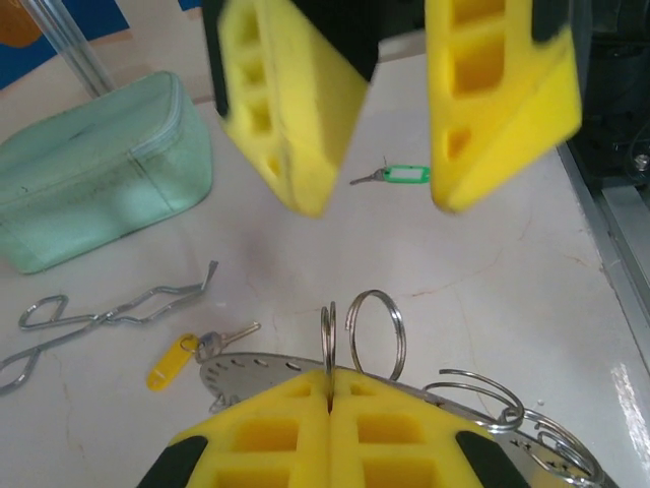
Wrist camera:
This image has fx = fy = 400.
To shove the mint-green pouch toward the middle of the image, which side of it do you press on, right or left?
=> left
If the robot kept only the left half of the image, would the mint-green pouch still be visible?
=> yes
